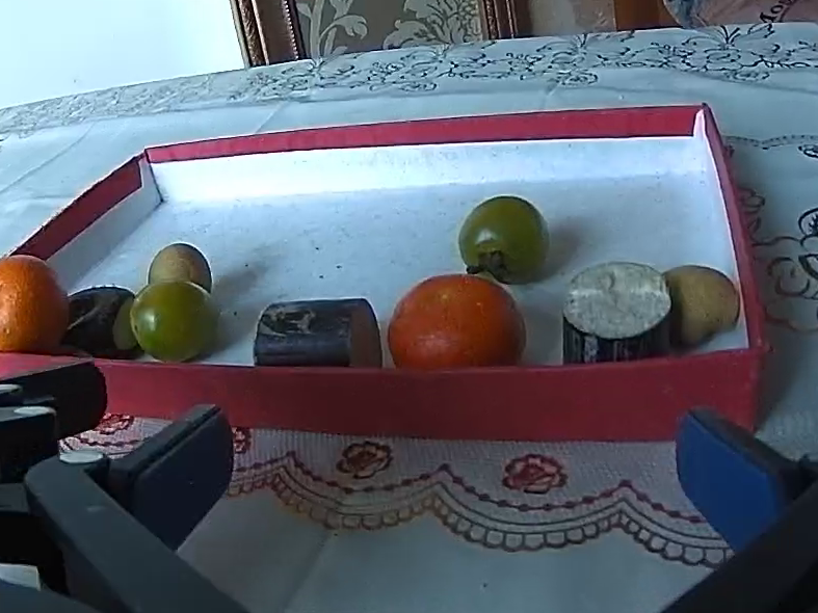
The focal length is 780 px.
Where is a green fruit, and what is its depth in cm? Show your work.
Location: (503, 237)
Opposite edges: (458, 238), (548, 238)
Span in pixels = 548 - 458 = 90 px
Real span: about 3.4 cm
Depth = focal length * real span / span in pixels = 780 * 3.4 / 90 = 29.5 cm
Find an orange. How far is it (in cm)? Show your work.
Location: (451, 321)
Opposite edges: (389, 324), (522, 317)
Span in pixels = sqrt((522 - 389)^2 + (324 - 317)^2) = 133 px
Real span: about 4.2 cm
Depth = focal length * real span / span in pixels = 780 * 4.2 / 133 = 24.6 cm
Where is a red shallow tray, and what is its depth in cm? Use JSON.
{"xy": [618, 401], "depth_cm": 20.8}
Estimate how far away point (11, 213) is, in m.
0.49
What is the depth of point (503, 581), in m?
0.18
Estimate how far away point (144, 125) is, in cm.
61.3
